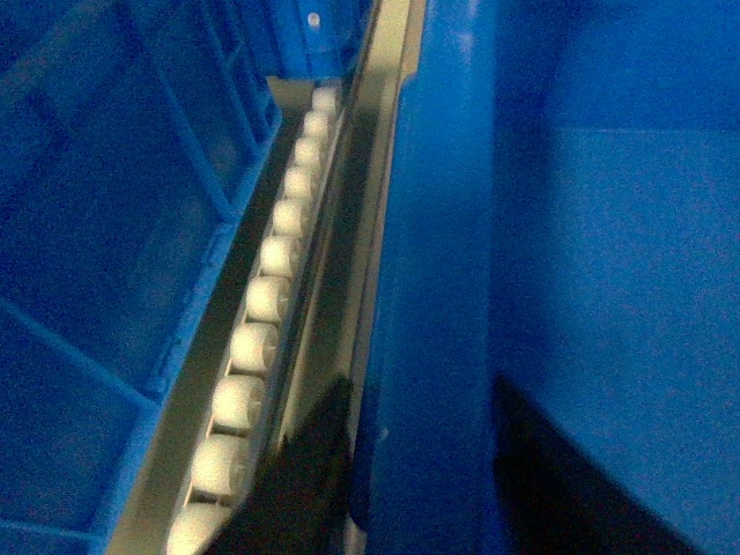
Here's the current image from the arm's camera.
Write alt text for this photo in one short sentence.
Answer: A blurry close-up of a gripper at a blue plastic edge, beside a row of white rollers.
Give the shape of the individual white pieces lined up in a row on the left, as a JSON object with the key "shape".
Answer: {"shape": "cylindrical"}
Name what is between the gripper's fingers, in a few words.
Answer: the blue plastic edge
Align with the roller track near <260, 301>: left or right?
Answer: left
